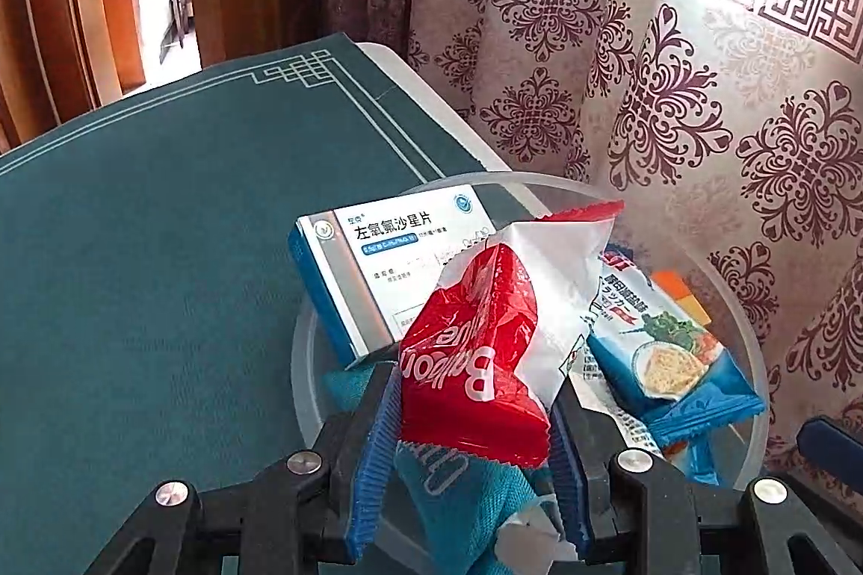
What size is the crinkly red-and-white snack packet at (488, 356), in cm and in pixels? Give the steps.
Actual size ≈ 5.7 cm
Edges: (463, 451), (526, 221)
Size in pixels = √((526 - 463)² + (451 - 221)²) = 238 px
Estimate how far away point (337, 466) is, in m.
0.076
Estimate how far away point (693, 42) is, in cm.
24.7
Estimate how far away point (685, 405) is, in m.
0.151
